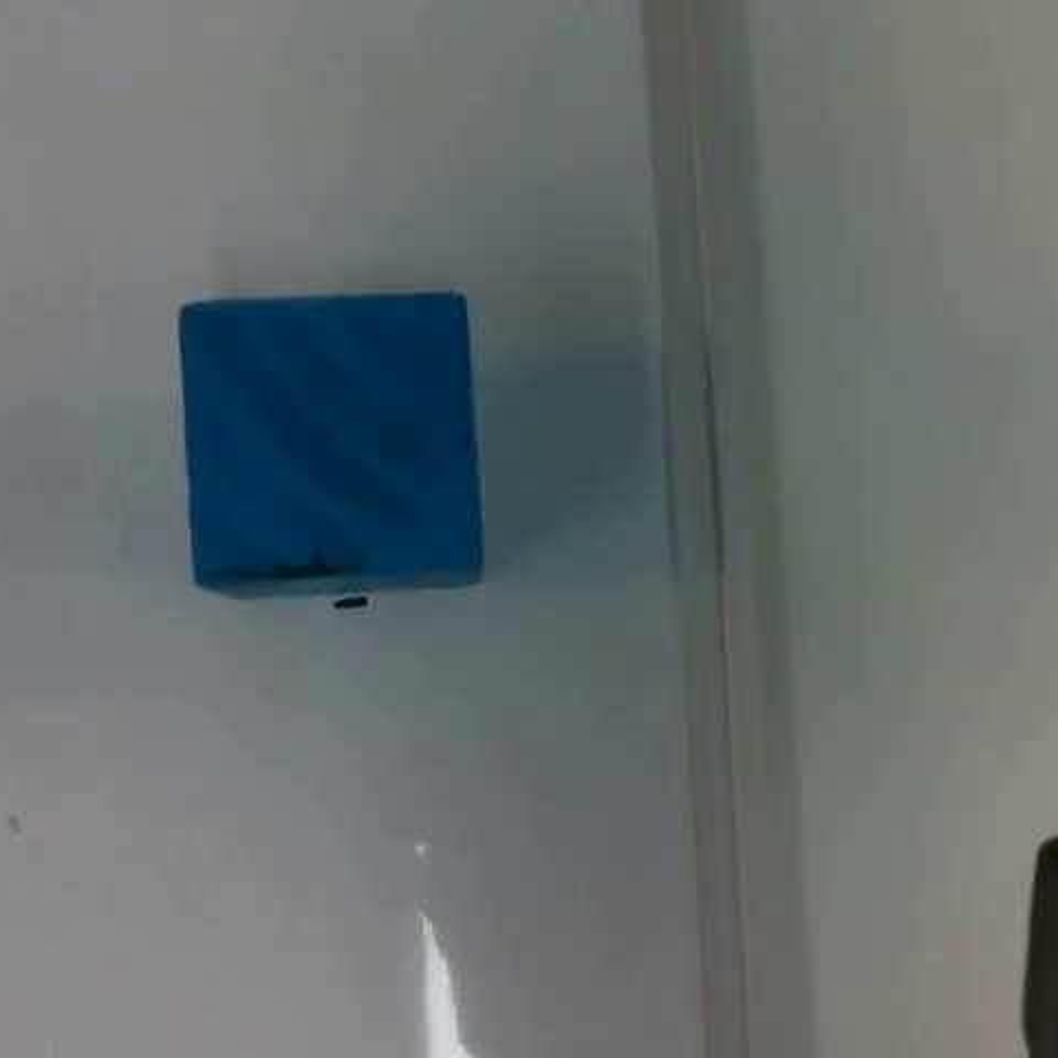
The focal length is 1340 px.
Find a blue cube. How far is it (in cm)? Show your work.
Position in the image: (333, 441)
Edge pixels: (186, 452), (477, 437)
Span in the image = sqrt((477 - 186)^2 + (452 - 437)^2) = 291 px
True span ≈ 4.9 cm
Distance = focal length * true span / span in the image = 1340 * 4.9 / 291 = 22.6 cm
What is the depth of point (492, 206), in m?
0.290
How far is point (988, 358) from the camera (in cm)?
30.1
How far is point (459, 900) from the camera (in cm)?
27.5
